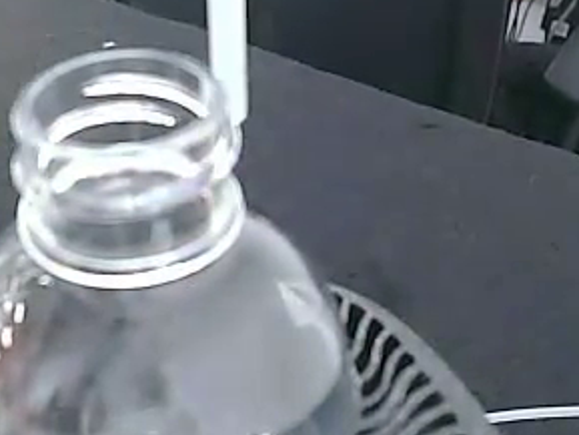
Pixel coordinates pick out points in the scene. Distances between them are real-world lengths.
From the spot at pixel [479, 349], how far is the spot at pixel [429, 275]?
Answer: 4.4 centimeters.
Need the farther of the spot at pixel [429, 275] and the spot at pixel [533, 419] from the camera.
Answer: The spot at pixel [429, 275].
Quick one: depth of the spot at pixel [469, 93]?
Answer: 79.5 centimeters.
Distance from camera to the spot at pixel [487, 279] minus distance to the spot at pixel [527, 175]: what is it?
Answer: -7.0 centimeters.
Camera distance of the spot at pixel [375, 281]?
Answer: 40.5 centimeters.
